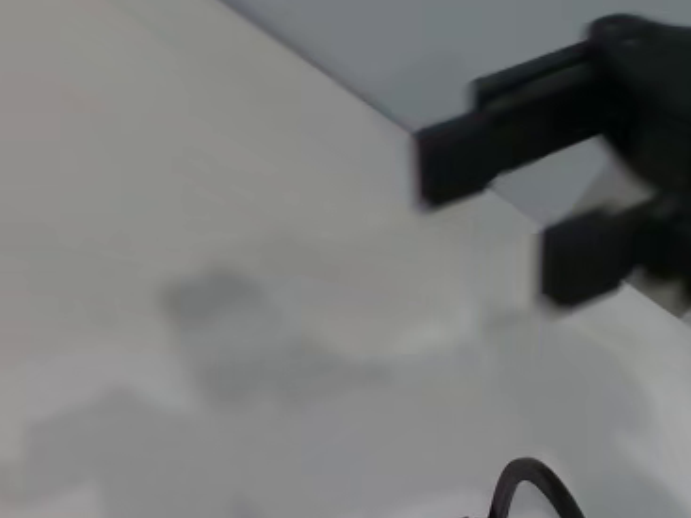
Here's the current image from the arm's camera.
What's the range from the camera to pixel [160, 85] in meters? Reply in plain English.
Pixel [160, 85] lies at roughly 0.550 m from the camera.
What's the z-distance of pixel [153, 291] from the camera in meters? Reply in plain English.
From the viewpoint of this photo, pixel [153, 291] is 0.437 m away.
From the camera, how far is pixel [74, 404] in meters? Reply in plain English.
The camera's distance to pixel [74, 404] comes out to 0.377 m.
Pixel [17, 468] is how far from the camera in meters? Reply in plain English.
Relative to the camera, pixel [17, 468] sits at a depth of 0.348 m.
